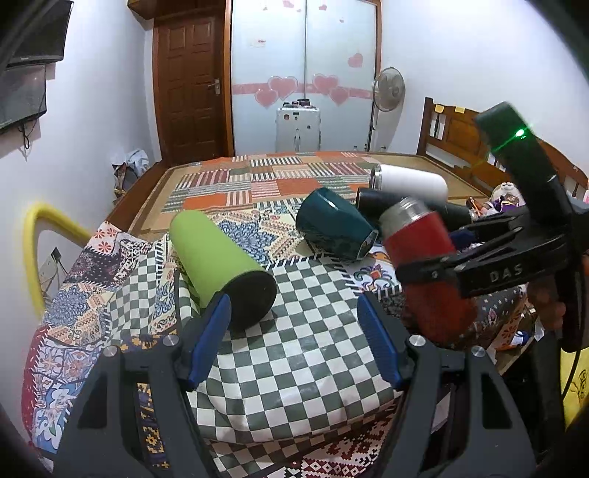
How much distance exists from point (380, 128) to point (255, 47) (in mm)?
1508

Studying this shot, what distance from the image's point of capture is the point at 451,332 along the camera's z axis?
140 millimetres

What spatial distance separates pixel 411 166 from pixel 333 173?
2.149ft

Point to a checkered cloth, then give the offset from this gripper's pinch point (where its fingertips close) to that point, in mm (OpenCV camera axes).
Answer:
(302, 349), offset (6, 63, 48)

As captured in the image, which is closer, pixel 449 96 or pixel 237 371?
pixel 237 371

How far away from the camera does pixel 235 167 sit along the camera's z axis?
1121 mm

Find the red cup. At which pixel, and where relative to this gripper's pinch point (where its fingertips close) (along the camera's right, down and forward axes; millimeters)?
(422,238), offset (101, -33, 29)

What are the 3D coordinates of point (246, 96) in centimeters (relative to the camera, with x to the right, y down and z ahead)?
(-44.8, -128.6, 176.0)

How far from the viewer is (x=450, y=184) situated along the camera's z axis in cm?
110.5

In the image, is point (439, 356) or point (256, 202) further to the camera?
point (256, 202)

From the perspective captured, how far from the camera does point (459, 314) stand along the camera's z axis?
0.441 ft

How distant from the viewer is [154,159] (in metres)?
2.286

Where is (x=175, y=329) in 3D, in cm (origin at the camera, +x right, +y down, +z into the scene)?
(-11.0, 8.5, 17.5)

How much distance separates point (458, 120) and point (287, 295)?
1.684 meters

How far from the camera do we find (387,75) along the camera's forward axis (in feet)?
4.641

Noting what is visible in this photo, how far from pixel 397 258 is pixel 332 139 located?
2261 millimetres

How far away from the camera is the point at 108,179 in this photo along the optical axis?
126.3 centimetres

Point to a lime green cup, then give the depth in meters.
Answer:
(217, 257), 0.187 meters

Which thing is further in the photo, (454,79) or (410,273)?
(454,79)

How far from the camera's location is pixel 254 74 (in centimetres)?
164.8
